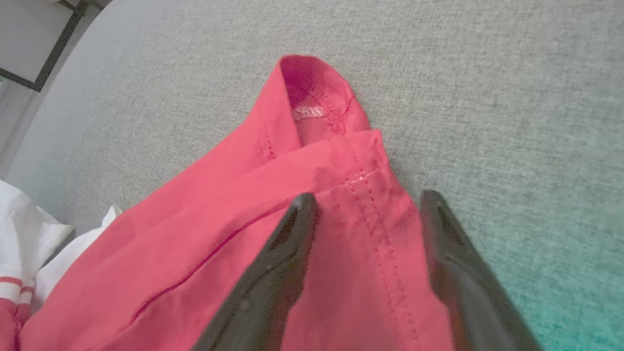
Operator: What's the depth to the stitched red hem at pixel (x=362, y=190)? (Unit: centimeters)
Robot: ~11.2 centimeters.
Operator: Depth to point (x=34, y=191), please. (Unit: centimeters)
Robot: ~35.3 centimeters.
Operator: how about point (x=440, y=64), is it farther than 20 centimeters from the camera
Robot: No.
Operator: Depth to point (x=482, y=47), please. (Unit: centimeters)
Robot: ~12.2 centimeters.
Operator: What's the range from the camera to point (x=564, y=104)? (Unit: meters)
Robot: ~0.097 meters.
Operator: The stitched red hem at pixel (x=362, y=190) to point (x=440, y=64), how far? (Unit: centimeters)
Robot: ~6.2 centimeters.
